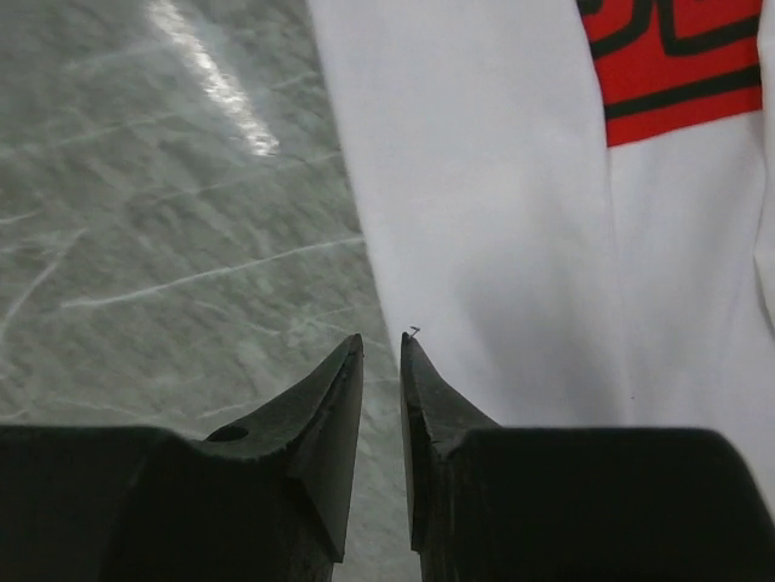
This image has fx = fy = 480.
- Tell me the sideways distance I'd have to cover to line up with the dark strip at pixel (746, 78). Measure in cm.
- Around 14.3 centimetres right.
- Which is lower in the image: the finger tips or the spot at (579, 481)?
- In the image, the spot at (579, 481) appears lower than the finger tips.
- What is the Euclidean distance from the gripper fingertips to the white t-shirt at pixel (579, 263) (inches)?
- Around 4.6 inches, I'd say.
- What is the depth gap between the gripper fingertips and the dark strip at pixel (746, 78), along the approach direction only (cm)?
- The dark strip at pixel (746, 78) is 10.4 centimetres ahead.
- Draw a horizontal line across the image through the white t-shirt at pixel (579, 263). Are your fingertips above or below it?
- The fingertips appear below the white t-shirt at pixel (579, 263) in the image.
